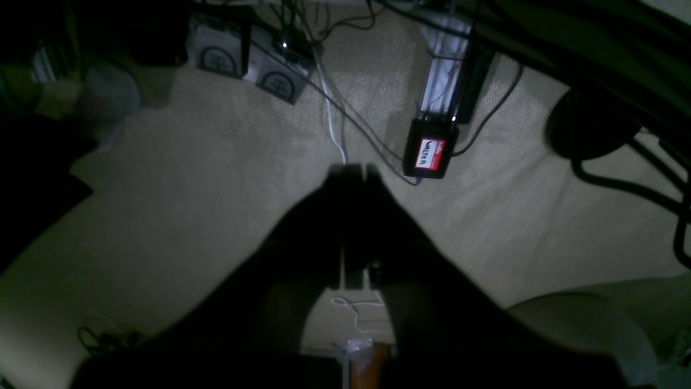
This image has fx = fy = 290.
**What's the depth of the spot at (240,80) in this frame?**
The spot at (240,80) sits about 62 cm away.

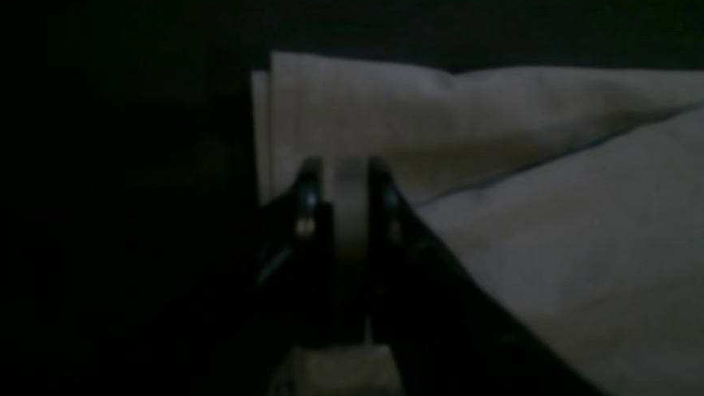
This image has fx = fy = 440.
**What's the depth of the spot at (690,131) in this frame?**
The spot at (690,131) sits about 17 cm away.

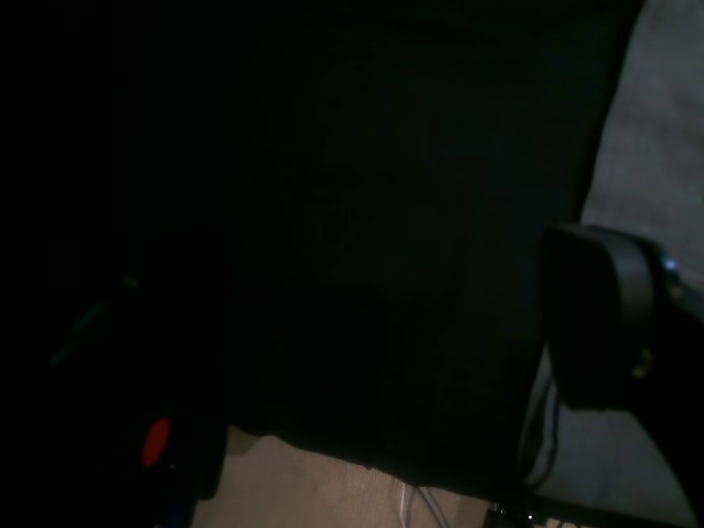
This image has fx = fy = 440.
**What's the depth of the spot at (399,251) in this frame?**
The spot at (399,251) sits about 23 cm away.

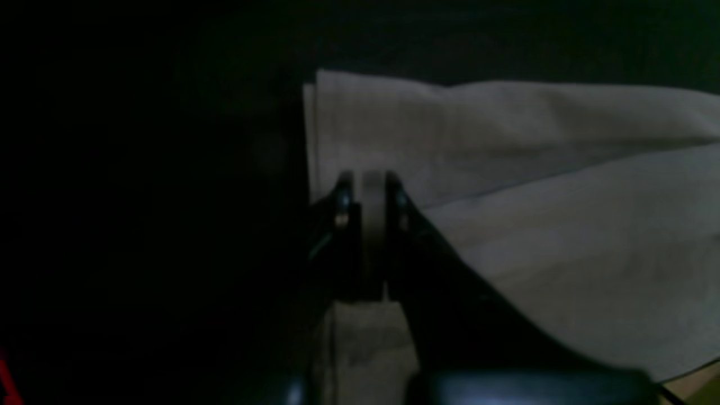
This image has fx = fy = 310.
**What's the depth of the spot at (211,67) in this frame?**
The spot at (211,67) sits about 15 cm away.

